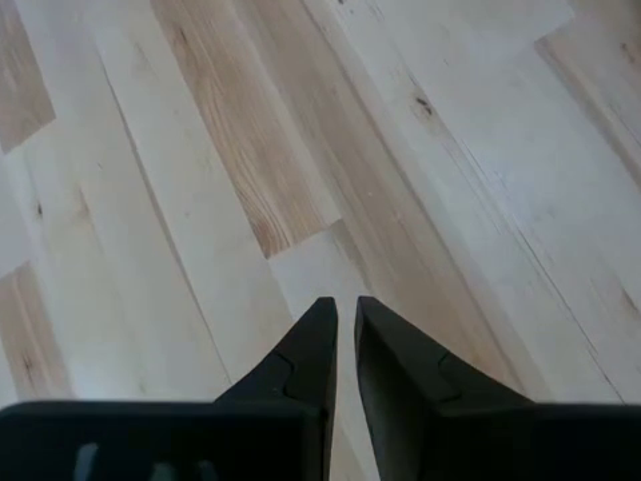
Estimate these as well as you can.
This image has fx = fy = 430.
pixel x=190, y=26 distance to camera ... 24.6 cm
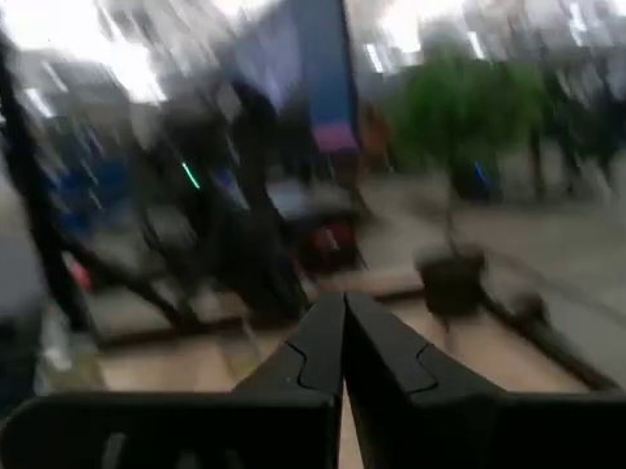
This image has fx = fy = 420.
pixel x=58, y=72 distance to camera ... 293.9 cm
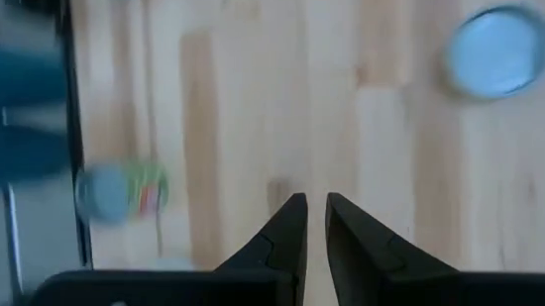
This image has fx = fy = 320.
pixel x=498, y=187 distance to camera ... 24.3 cm
